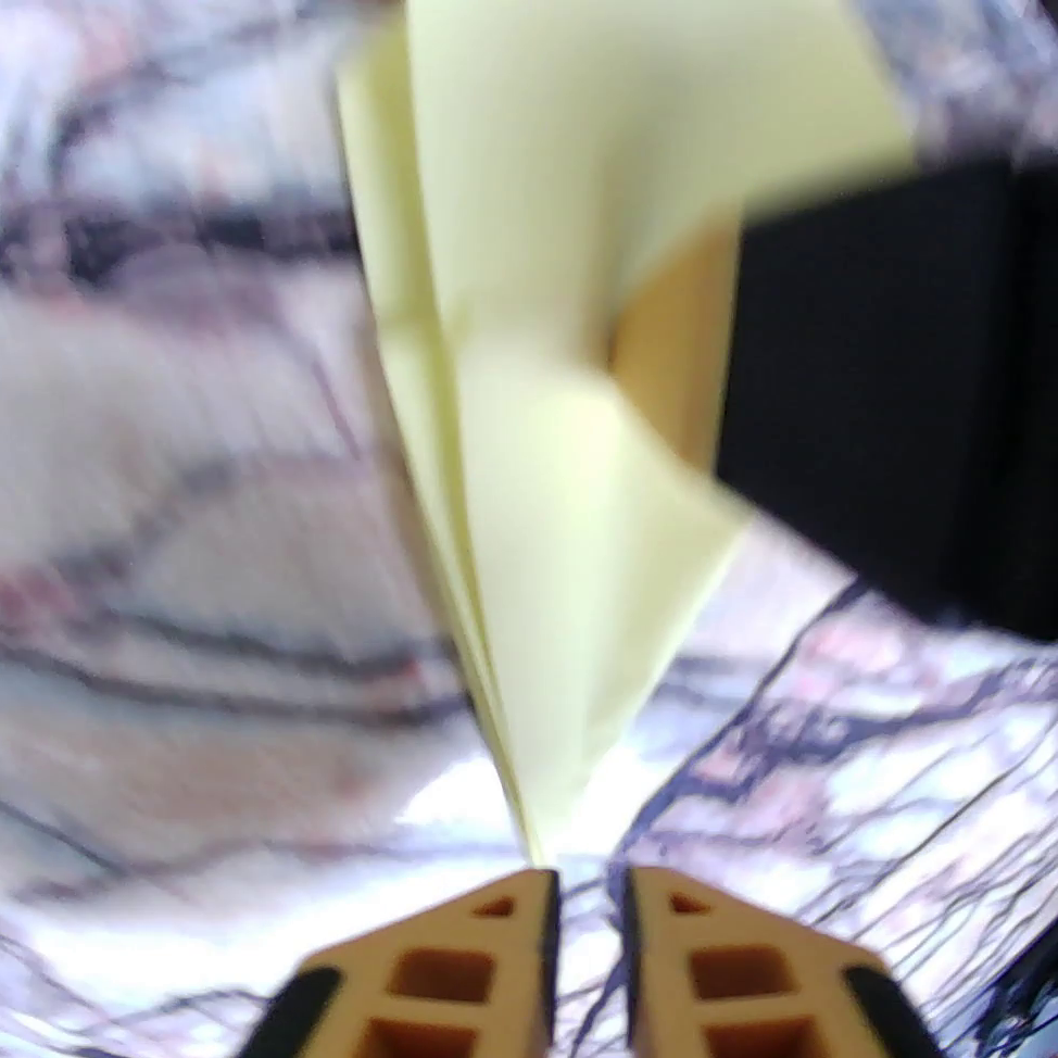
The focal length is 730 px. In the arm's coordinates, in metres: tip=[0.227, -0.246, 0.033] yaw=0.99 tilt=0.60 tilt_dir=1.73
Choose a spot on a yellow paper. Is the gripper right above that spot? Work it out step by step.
Yellow paper: at (554, 156)
Spot straight below the gripper: (477, 792)
Gap right in the image ≈ 0.012 m
Gap up in the image ≈ 0.108 m
Image right, in the arm's axes = (cos(yaw), sin(yaw)) = (cos(0.99), sin(0.99)) = (0.549, 0.836)
Image up, in the arm's axes = (-sin(yaw), cos(yaw)) = (-0.836, 0.549)
Move = gap right × image right + gap up × image up = 0.012 × (0.549, 0.836) + 0.108 × (-0.836, 0.549) = (-0.084, 0.069) m
Goal = tip + move = (0.227, -0.246) + (-0.084, 0.069) = (0.143, -0.177) m
Distance to move = √((-0.084)² + 0.069²) = 0.109 m
Lined up (within 0.02 m)? 0.109 ≥ 0.02, so no
